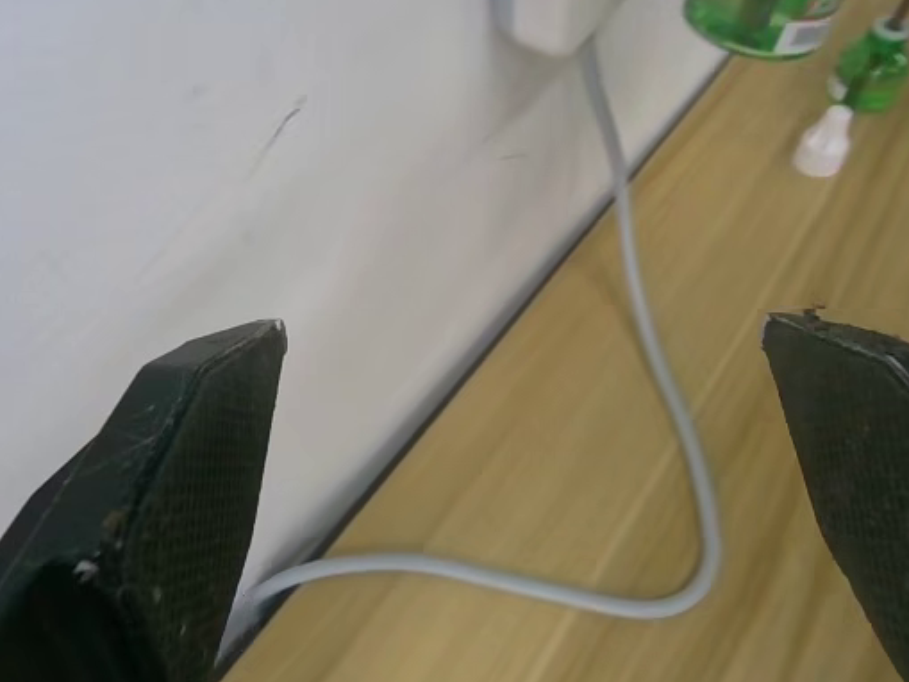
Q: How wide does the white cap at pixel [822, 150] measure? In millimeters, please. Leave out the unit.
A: 25
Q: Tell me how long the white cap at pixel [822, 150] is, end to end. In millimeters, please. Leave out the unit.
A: 41
